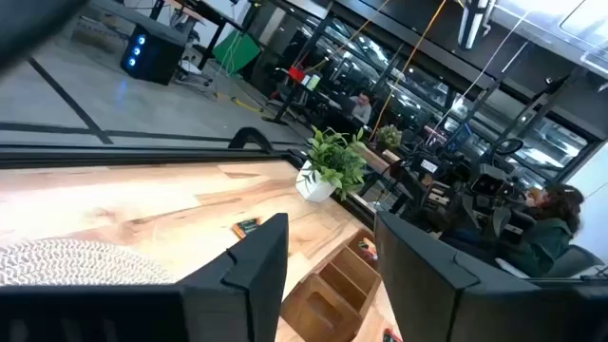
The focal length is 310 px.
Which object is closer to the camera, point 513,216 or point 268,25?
point 513,216

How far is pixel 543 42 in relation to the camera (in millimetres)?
2992

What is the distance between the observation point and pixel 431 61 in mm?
3499

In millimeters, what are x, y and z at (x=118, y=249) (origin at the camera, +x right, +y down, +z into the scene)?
(-171, 69, 278)

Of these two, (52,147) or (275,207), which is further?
(275,207)

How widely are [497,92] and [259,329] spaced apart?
154.66 inches

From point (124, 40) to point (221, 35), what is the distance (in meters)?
1.10

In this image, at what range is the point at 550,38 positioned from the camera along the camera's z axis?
9.632 ft

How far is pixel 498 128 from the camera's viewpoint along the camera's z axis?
3.18 meters

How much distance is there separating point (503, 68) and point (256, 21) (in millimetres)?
2927

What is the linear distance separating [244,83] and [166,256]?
3.94m

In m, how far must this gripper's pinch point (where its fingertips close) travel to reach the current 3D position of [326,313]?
0.26

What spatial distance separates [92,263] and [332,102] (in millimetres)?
3562

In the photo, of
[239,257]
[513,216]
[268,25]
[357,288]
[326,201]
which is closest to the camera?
[239,257]

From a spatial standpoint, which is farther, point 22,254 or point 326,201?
point 326,201

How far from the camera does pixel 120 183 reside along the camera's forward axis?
1.200ft

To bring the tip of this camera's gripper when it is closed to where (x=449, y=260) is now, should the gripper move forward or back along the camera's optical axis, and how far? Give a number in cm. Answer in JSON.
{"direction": "back", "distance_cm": 4.0}

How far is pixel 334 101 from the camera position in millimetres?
3661

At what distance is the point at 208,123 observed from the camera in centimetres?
310.1

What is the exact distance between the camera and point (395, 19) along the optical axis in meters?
3.54

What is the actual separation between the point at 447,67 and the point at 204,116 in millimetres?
2742

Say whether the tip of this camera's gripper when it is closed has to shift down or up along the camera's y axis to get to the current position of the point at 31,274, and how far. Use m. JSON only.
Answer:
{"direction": "down", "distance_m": 0.053}

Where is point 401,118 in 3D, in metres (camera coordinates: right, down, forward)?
(1.125, -0.656, 3.610)

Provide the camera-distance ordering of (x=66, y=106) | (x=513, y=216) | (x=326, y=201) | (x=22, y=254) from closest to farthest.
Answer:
(x=22, y=254) < (x=513, y=216) < (x=326, y=201) < (x=66, y=106)

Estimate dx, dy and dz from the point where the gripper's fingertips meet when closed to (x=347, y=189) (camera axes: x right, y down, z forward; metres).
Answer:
(0.078, 0.013, 0.545)

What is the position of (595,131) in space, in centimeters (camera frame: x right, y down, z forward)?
(288.2, -42.4, 303.3)

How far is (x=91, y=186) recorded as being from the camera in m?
0.33
